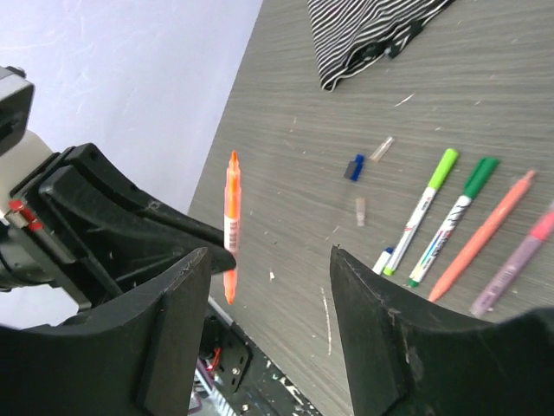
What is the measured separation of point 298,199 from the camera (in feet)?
1.62

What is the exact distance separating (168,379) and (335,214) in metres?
0.37

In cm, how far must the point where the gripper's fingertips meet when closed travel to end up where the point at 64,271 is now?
13.5

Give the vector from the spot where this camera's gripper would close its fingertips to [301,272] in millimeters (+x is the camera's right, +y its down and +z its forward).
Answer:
(42, 64, 309)

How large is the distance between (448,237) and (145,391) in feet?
1.05

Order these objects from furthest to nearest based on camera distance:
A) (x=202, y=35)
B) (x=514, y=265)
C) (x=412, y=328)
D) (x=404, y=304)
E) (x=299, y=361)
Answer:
(x=202, y=35)
(x=299, y=361)
(x=514, y=265)
(x=404, y=304)
(x=412, y=328)

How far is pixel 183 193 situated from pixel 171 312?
73.0cm

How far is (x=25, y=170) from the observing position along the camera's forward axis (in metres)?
0.20

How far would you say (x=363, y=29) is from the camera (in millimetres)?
438

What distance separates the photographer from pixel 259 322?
0.50 m

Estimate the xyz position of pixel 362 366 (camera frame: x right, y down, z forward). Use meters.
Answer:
(0.025, 0.043, 0.094)

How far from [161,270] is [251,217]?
34.9cm

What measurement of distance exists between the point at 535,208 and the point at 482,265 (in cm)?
6.3

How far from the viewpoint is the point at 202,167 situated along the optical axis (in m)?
0.80

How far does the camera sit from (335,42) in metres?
0.49

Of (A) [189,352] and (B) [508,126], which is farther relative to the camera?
(B) [508,126]

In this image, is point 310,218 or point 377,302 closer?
point 377,302

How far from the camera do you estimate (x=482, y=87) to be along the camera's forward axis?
334 mm

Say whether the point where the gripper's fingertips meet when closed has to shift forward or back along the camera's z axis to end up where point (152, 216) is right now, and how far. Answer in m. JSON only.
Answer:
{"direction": "forward", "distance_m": 0.074}

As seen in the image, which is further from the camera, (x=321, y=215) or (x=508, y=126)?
(x=321, y=215)

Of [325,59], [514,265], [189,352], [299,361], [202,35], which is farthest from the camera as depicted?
[202,35]

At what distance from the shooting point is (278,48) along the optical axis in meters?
0.62

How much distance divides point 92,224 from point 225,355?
1.295ft

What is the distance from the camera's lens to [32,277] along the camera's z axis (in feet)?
0.72

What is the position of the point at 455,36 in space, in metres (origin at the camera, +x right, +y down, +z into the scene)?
(0.200, -0.191, 0.367)

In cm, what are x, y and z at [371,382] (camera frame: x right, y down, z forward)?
(2.5, 4.3, 8.5)

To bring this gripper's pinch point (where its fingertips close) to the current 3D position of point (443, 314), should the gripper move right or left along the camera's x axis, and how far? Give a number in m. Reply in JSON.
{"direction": "right", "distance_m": 0.040}
